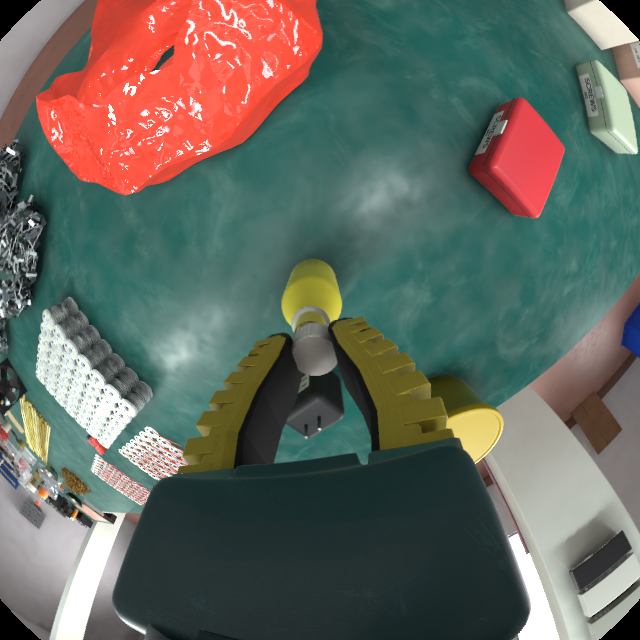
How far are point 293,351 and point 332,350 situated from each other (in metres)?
0.020

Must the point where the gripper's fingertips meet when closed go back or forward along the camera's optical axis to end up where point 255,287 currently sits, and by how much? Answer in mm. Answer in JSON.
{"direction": "forward", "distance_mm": 134}

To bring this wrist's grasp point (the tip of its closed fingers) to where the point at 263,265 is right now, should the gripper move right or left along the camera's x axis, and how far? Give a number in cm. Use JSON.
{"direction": "left", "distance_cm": 5.7}

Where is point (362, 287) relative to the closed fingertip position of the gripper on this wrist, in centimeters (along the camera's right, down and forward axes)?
(4.9, -5.3, 13.6)

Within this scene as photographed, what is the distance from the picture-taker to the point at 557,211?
22.7cm

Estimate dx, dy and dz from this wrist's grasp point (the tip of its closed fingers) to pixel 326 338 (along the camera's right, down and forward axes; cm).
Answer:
(0.6, -0.8, -0.9)

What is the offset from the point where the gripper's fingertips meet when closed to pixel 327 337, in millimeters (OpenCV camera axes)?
(7, -9, -8)

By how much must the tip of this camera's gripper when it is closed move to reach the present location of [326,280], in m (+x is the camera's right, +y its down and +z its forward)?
(0.008, -0.048, 0.053)

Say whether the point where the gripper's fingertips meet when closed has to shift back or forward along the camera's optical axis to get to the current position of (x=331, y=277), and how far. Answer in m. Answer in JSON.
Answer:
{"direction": "forward", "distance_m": 0.075}

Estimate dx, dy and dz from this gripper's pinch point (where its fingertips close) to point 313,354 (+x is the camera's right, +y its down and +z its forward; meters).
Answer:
(-0.001, 0.000, -0.005)

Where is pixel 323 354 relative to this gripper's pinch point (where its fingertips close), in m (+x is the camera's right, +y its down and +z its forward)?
(0.005, 0.000, -0.005)

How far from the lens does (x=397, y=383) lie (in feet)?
0.256

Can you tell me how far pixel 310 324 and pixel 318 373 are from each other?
2.8 cm

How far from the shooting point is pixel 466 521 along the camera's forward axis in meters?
0.027

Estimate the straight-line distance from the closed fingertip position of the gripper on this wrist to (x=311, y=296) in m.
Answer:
0.050

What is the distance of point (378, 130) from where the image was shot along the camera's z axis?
20.5cm

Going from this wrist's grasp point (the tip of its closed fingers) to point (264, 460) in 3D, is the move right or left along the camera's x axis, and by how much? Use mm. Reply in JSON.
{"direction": "left", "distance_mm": 18}

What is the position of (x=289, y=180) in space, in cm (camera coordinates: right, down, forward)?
(-3.0, -13.9, 22.8)

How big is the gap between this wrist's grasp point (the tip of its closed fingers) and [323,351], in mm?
8

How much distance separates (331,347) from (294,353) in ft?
0.065
